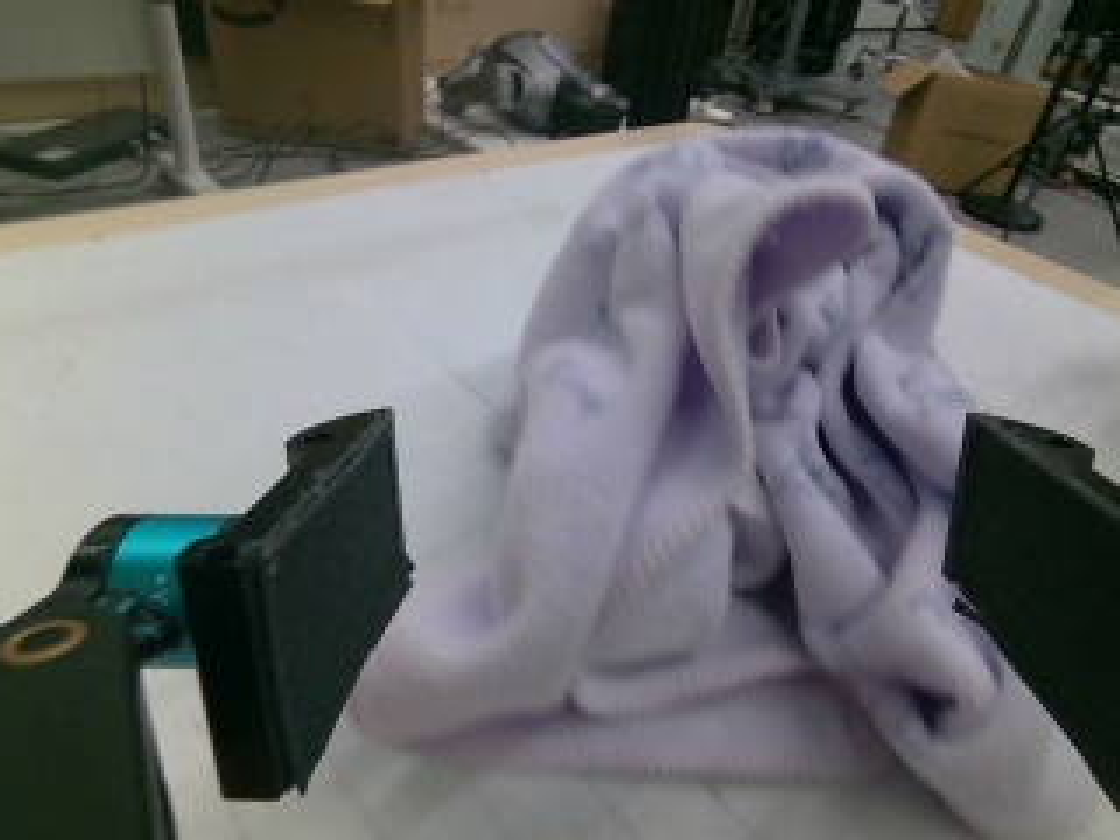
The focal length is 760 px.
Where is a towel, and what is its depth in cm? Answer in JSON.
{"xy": [736, 460], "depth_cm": 15.8}
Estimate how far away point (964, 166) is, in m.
2.56
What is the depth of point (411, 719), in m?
0.15
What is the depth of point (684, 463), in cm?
16.1
